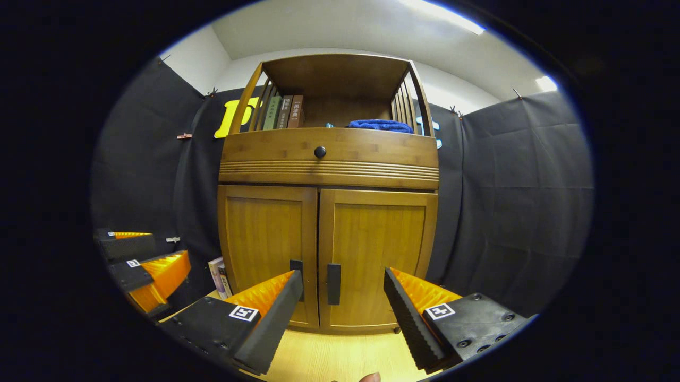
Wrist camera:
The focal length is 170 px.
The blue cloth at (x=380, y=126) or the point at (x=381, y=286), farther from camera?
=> The blue cloth at (x=380, y=126).
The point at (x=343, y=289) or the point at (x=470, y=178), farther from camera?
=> The point at (x=470, y=178).
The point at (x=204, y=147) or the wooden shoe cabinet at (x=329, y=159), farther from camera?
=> The point at (x=204, y=147).
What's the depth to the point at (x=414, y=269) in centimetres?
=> Around 35 cm.
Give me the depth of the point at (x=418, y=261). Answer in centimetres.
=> Around 35 cm.
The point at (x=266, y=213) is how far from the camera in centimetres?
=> Around 36 cm.
